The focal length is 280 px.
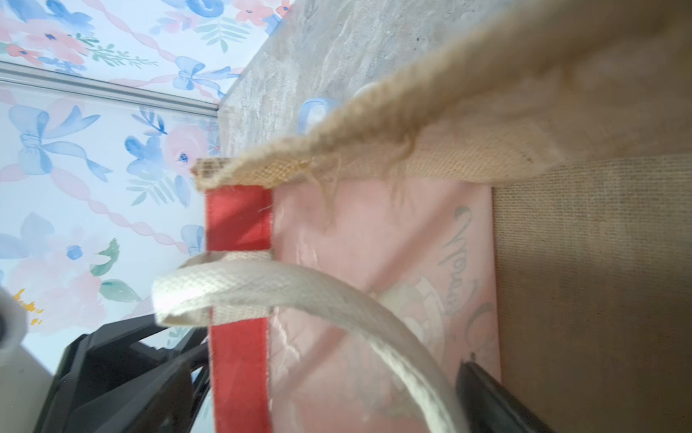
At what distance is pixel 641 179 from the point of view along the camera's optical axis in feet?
0.637

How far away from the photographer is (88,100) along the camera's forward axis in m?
0.660

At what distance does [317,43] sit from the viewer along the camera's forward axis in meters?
0.455

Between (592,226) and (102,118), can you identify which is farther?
(102,118)

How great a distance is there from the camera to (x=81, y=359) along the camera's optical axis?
6.55 inches

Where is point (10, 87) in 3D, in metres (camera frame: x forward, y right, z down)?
(0.579, -0.748, -0.268)

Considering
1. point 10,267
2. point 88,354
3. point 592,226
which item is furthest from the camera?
point 10,267

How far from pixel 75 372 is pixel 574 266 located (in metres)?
0.348

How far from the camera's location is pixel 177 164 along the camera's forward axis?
0.780 meters

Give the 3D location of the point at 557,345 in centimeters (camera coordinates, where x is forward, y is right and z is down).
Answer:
(22.7, 16.7, 9.5)

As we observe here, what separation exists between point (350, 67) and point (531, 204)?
29.0 cm

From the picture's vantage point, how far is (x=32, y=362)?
0.154m

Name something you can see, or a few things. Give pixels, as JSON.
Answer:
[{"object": "white handle", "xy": [337, 297]}]

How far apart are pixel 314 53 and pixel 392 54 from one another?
175 millimetres

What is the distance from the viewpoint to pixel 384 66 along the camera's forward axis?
35.5 cm

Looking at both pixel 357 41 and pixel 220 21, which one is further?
pixel 220 21

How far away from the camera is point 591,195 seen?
214 mm

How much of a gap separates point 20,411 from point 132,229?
691 millimetres
